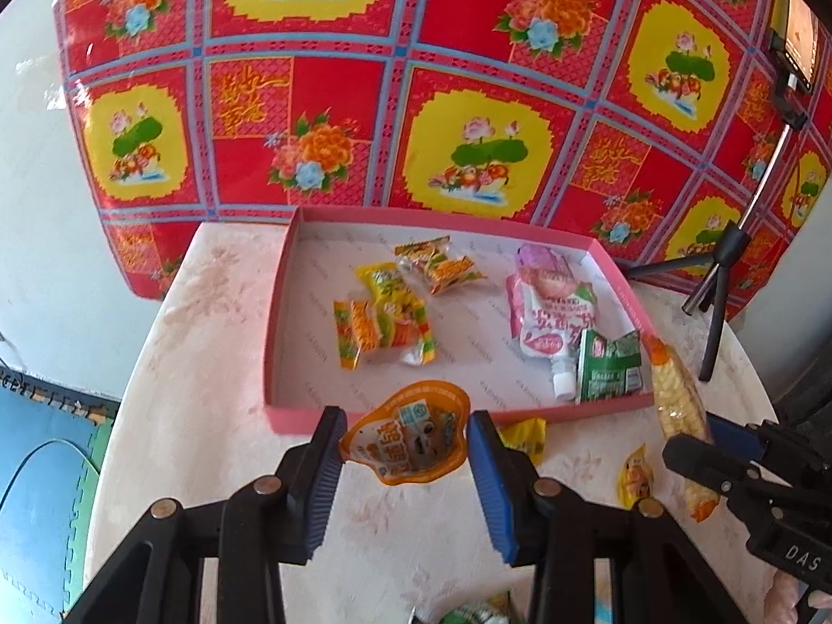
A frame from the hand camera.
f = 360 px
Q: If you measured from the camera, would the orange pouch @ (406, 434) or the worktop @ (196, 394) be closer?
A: In the depth comparison of the orange pouch @ (406, 434) and the worktop @ (196, 394), the closer one is the orange pouch.
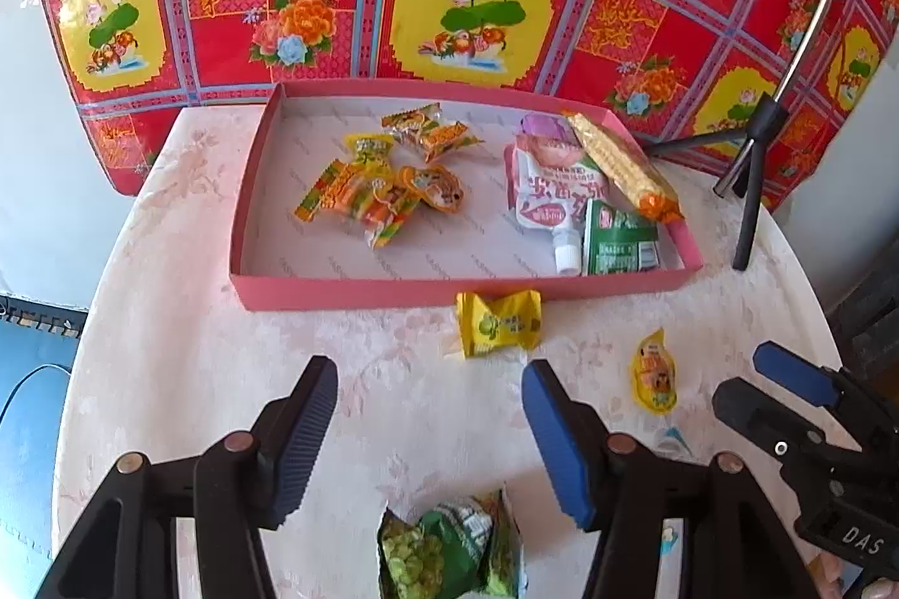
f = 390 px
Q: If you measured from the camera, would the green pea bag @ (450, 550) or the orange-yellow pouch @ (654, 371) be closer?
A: In the depth comparison of the green pea bag @ (450, 550) and the orange-yellow pouch @ (654, 371), the closer one is the green pea bag.
